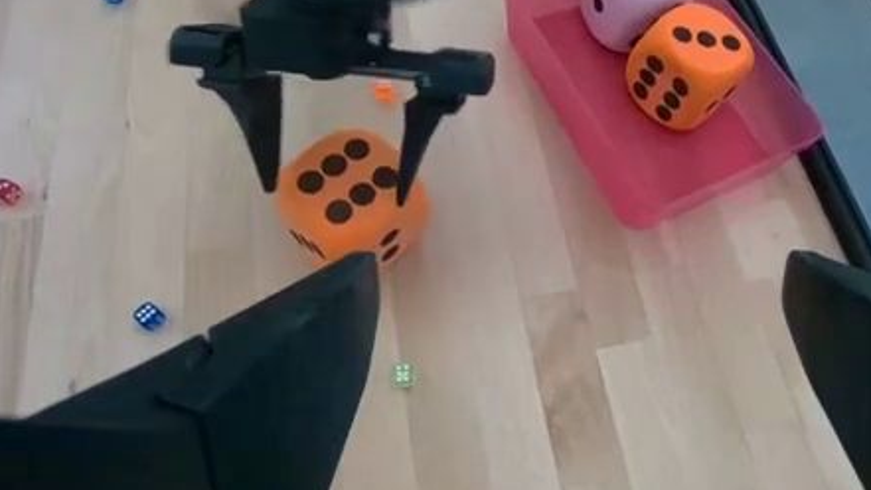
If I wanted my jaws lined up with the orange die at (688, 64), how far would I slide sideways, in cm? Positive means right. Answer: 11.5
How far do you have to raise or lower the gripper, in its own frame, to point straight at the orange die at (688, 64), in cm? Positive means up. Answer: -4.4
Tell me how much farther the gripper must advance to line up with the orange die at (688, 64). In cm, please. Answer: 41.7
